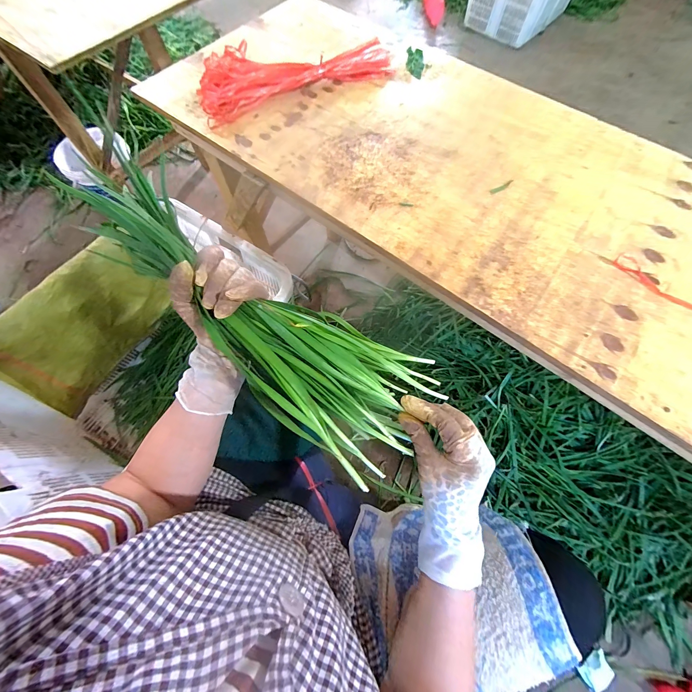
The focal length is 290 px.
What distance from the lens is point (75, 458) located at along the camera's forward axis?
0.73 metres

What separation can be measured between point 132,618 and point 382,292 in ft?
3.26

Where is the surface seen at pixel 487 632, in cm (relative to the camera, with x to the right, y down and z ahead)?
(16.1, 32.6, 33.5)

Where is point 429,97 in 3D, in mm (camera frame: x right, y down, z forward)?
(148, -443, 524)

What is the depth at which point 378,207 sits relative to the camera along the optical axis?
423 mm

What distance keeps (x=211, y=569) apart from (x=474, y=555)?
0.808 feet

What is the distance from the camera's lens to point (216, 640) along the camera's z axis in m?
0.20

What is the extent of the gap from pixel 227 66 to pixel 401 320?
0.74m

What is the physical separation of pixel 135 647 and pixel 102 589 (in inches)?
1.74

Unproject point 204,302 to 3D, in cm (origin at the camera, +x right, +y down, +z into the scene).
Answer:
(-13.7, -4.2, 28.4)

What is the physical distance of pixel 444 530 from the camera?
0.940ft

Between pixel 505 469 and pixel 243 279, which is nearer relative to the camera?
pixel 243 279

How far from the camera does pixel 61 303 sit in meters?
0.67

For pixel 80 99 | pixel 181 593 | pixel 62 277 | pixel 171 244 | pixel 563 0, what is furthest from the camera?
pixel 563 0

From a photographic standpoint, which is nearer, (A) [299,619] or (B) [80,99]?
(A) [299,619]

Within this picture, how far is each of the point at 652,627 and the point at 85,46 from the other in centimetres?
182.1

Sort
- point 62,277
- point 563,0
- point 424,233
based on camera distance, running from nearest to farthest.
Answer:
1. point 424,233
2. point 62,277
3. point 563,0

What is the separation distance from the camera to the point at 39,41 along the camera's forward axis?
576mm

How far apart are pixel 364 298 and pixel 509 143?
641 millimetres

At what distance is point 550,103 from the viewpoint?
52.2 centimetres

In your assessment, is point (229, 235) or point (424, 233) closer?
point (424, 233)

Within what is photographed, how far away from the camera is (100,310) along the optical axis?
2.484ft

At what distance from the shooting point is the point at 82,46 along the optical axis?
58.4cm
